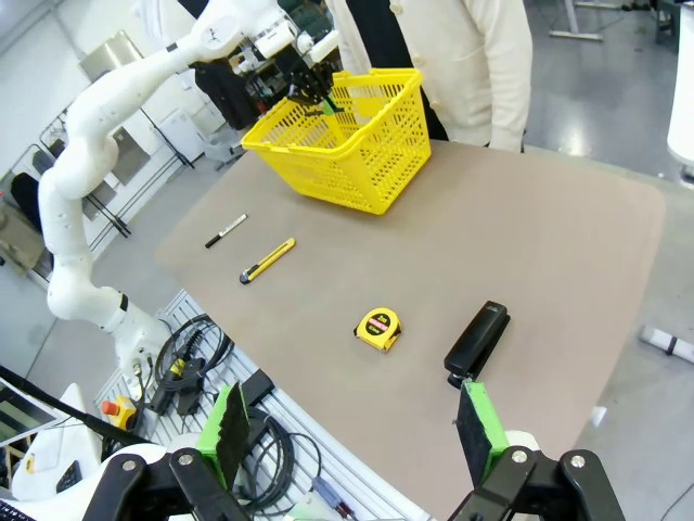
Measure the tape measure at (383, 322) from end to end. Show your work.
Real size ≈ 5.8 cm
Edges: (369, 343), (391, 311)
Size in pixels = √((391 − 369)² + (343 − 311)²) = 39 px
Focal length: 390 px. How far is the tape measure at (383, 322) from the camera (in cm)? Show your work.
Distance = focal length × real size ÷ size in pixels = 390 × 5.8 ÷ 39 = 58.0 cm
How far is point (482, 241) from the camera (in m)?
0.603
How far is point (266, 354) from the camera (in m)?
0.667
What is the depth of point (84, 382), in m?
2.671
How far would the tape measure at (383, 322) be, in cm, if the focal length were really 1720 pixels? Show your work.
Distance = focal length × real size ÷ size in pixels = 1720 × 5.8 ÷ 39 = 255.8 cm
